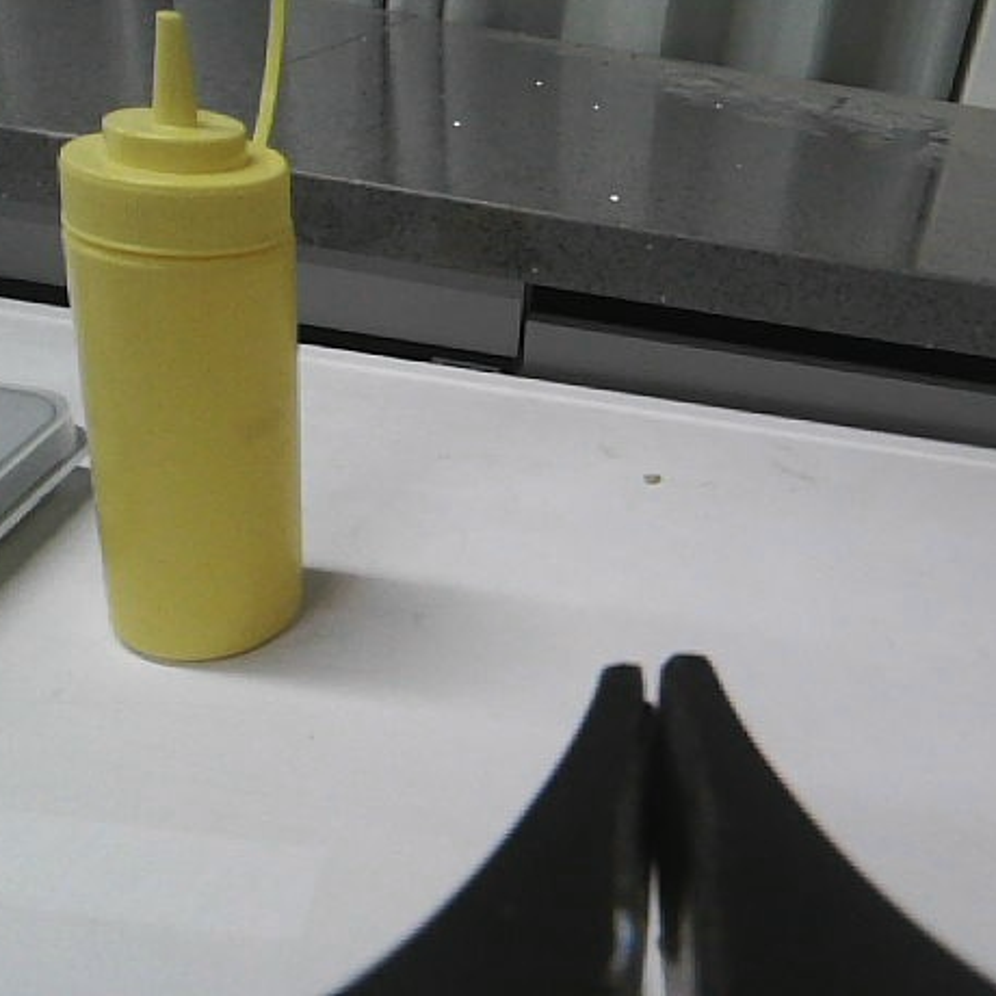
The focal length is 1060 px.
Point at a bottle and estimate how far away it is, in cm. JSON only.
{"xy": [176, 204], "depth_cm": 28.7}
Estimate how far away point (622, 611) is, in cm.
41.9
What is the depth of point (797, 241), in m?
0.56
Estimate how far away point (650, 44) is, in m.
1.10
